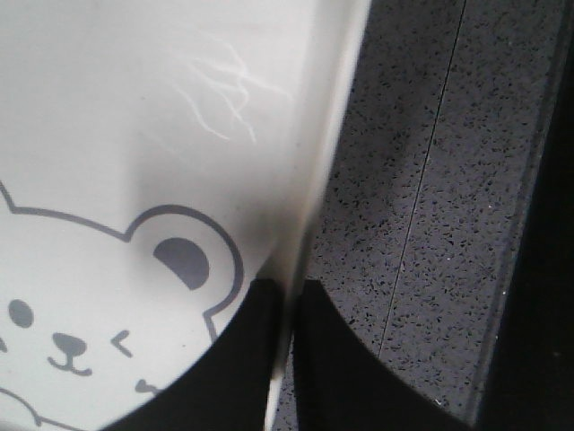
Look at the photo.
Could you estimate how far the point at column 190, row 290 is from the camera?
About 13.6 centimeters

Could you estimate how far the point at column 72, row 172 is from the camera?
About 13.3 centimeters

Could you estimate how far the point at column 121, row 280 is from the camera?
About 14.1 centimeters

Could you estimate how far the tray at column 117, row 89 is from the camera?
About 11.5 centimeters

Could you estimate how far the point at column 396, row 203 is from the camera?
About 25.1 centimeters

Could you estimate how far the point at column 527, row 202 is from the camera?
About 24.1 centimeters

